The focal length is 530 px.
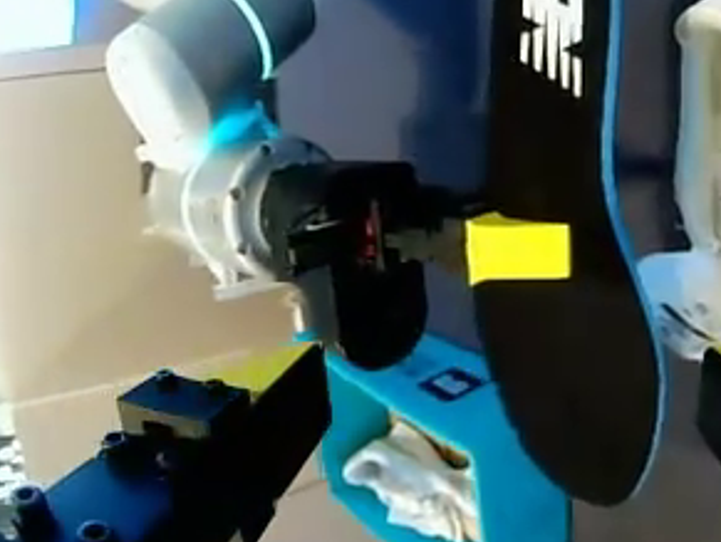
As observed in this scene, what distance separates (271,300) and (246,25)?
2451mm

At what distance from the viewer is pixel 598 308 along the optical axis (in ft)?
0.613

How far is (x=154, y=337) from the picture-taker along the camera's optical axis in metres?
2.474

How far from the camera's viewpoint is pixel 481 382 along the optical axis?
1.814ft

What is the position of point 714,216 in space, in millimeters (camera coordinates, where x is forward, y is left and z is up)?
(242, -194, 24)

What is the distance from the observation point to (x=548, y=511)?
52.9cm

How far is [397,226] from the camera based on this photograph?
0.801 ft

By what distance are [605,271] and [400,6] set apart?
522mm

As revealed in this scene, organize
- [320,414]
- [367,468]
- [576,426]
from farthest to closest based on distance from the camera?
[367,468], [576,426], [320,414]

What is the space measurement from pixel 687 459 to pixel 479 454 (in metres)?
0.194

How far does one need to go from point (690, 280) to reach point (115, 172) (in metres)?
2.225

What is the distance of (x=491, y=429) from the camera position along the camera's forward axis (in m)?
0.468

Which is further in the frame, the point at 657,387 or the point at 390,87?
the point at 390,87

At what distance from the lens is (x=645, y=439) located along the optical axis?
182 mm

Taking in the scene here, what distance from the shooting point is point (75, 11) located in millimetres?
1648

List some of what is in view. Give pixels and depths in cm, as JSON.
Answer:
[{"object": "insole", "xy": [558, 194], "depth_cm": 18.8}]

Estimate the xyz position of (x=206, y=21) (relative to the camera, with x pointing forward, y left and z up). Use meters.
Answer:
(0.331, 0.118, 0.165)

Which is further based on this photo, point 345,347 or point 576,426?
point 345,347
